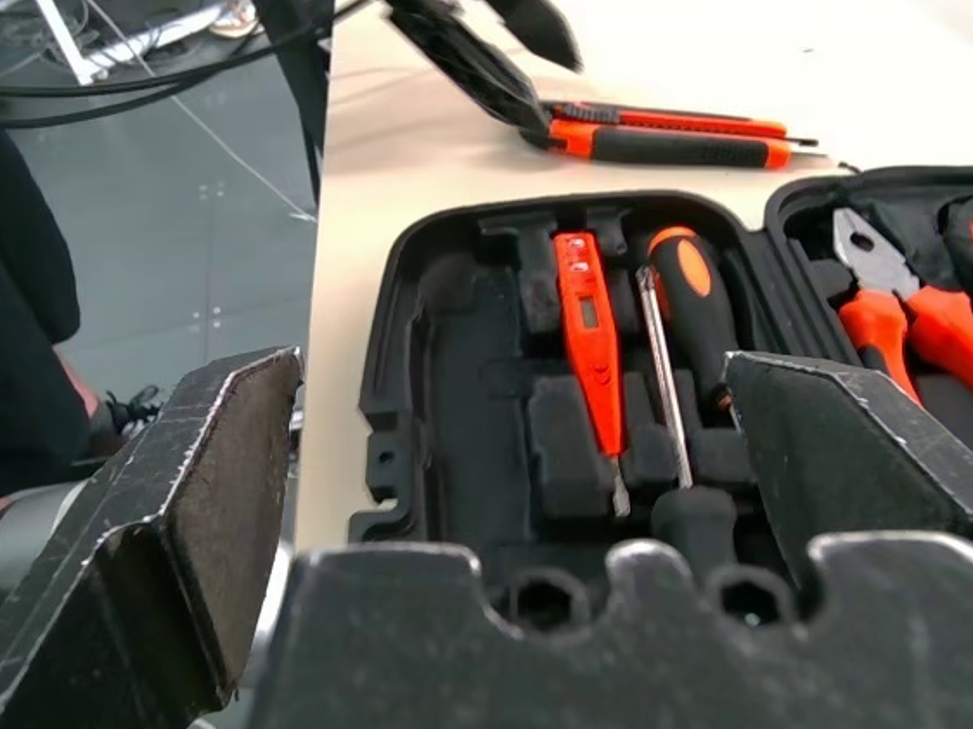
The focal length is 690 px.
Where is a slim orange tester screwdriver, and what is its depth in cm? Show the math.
Pixel: (586, 305)
Endpoints: (577, 377), (620, 371)
Size in the image = sqrt((620 - 577)**2 + (377 - 371)**2) = 43 px
True size ~ 1.5 cm
Depth = focal length * true size / size in the image = 690 * 1.5 / 43 = 24.1 cm
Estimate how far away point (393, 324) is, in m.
0.249
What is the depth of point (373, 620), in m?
0.047
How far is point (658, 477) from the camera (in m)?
0.203
